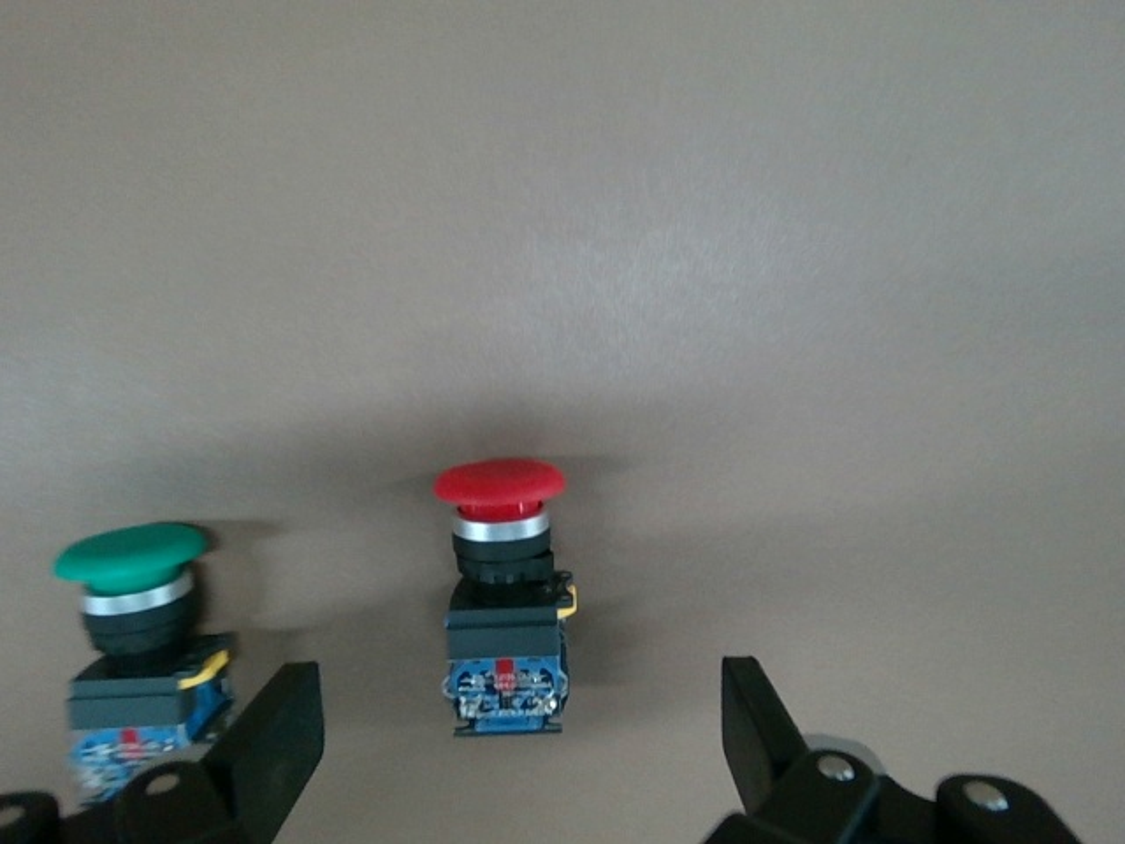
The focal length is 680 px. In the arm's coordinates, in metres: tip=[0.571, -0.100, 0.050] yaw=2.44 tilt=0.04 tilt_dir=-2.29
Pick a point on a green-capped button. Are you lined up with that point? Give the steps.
Green-capped button: at (134, 626)
Going straight down, the gripper lands at: (528, 618)
Offset right in the picture ≈ -0.117 m
Offset up in the picture ≈ -0.002 m
Picture right, in the arm's axes = (cos(yaw), sin(yaw)) = (cos(2.44), sin(2.44)) = (-0.764, 0.645)
Picture up, in the arm's axes = (-sin(yaw), cos(yaw)) = (-0.645, -0.764)
Move = offset right × picture right + offset up × picture up = -0.117 × (-0.764, 0.645) + (-0.002) × (-0.645, -0.764) = (0.091, -0.074) m
New position = tip + move = (0.571, -0.100) + (0.091, -0.074) = (0.662, -0.174) m
Distance to move = √(0.091² + (-0.074)²) = 0.117 m
Lined up (within 0.02 m)? 0.117 ≥ 0.02, so no
